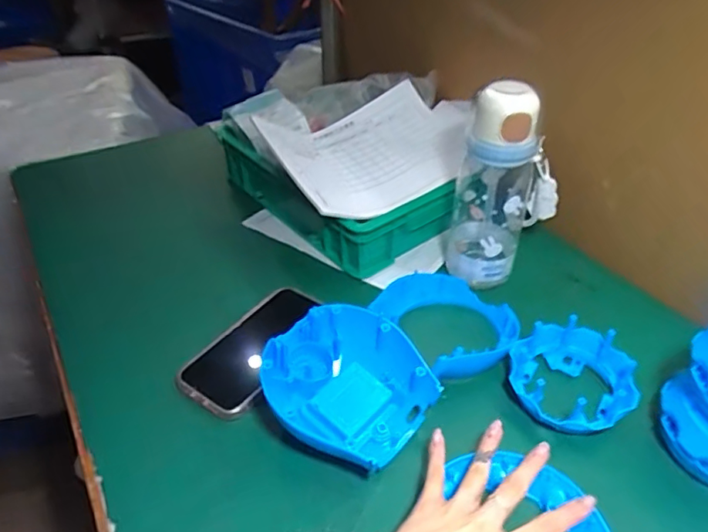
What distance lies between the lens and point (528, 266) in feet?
2.168

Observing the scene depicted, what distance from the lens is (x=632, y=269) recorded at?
2.193 feet

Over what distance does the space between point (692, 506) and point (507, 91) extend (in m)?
0.389

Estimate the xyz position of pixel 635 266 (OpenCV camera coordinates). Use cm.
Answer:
(34.9, 0.0, 66.6)

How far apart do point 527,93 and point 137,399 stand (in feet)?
2.709

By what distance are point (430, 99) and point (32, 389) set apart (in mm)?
983

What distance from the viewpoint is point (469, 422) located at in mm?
498

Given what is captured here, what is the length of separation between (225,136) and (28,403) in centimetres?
77.3

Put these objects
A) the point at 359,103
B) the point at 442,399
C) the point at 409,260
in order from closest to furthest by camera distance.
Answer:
the point at 442,399, the point at 409,260, the point at 359,103

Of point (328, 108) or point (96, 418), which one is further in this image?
point (96, 418)

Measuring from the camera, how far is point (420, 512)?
1.211 ft

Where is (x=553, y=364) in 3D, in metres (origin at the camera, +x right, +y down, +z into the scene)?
(0.195, 0.096, 0.526)

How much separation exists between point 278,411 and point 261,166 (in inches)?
15.72

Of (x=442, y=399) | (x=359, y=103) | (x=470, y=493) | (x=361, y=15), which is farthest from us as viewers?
(x=361, y=15)

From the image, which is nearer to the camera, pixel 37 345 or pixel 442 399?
pixel 442 399

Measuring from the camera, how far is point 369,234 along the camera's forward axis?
60.5 cm

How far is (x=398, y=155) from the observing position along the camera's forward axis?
2.351 feet

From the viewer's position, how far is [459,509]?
0.367m

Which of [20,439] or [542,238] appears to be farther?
[20,439]

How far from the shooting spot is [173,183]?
90.6 centimetres

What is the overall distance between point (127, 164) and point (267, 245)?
0.343 meters

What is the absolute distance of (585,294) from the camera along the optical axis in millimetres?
632

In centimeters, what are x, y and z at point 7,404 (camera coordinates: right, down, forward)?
(-72.6, 28.9, 112.5)
